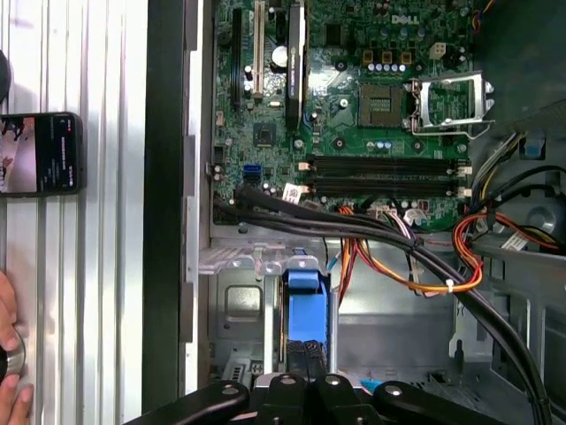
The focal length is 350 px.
### Does the chip at 380,105 fit in 20 millimeters of space side to side? Write 1 for yes and 0 for no.
0

### How far is the chip at 380,105 from where the picture was taken?
The chip at 380,105 sits 334 millimeters from the camera.

### Give the depth of the phone relative to the camera.
In this image, the depth of the phone is roughly 333 millimeters.

